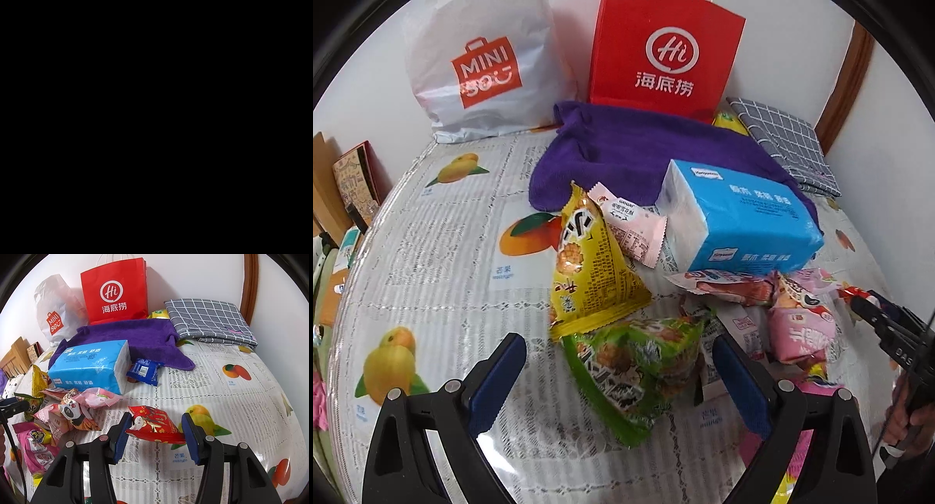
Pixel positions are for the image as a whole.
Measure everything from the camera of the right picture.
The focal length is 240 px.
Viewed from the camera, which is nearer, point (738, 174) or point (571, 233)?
point (571, 233)

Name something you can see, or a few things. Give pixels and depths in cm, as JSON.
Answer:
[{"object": "green snack bag", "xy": [636, 368], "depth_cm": 10.1}, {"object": "pink snack bag", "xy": [803, 334], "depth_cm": 11.2}, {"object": "yellow snack bag", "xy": [589, 268], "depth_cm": 13.3}]

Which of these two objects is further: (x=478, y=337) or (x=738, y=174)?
(x=738, y=174)

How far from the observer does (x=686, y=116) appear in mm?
344

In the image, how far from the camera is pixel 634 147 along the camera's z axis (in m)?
0.30

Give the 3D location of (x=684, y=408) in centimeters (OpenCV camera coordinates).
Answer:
(3.9, 8.4, 12.4)

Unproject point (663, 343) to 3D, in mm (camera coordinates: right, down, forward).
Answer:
(17, 29, 91)

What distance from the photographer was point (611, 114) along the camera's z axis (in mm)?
319

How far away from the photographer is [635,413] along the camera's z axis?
10.2 cm

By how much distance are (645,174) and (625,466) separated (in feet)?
0.74

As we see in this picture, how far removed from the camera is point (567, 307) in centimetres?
13.6

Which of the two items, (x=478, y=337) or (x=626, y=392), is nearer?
(x=626, y=392)

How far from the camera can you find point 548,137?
0.29m

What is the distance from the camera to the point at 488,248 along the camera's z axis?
0.17 metres

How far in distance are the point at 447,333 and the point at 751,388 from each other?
0.17 metres

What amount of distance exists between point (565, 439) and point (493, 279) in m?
0.12

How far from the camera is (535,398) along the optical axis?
118 mm

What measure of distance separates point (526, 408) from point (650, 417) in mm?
69
